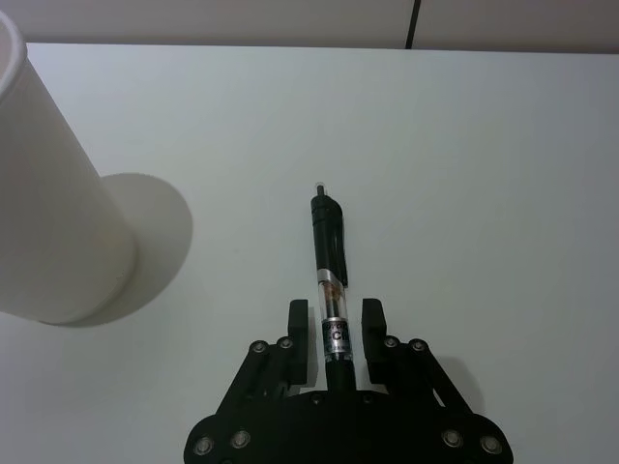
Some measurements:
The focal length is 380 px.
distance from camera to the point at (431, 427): 10 centimeters.
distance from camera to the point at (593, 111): 25 centimeters.
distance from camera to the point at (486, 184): 22 centimeters.
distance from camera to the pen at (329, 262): 19 centimeters.
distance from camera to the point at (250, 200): 22 centimeters.
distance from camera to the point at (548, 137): 24 centimeters.
